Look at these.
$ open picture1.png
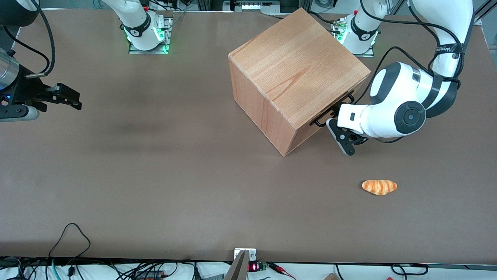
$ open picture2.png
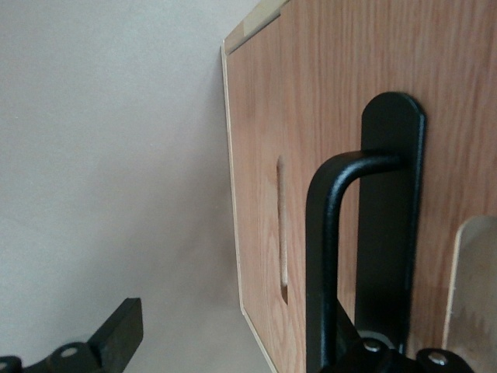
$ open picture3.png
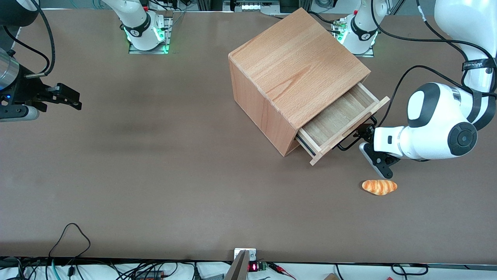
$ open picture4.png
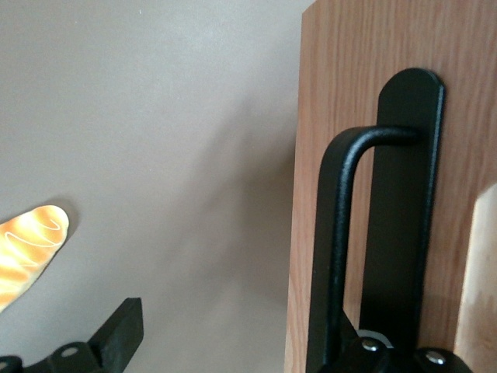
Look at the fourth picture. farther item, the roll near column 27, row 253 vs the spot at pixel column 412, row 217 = The roll near column 27, row 253
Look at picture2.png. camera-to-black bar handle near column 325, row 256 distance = 4 inches
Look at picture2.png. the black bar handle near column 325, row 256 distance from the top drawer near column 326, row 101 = 4 inches
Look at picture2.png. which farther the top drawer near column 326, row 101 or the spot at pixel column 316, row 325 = The top drawer near column 326, row 101
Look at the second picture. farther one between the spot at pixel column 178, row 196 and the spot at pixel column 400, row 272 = The spot at pixel column 178, row 196
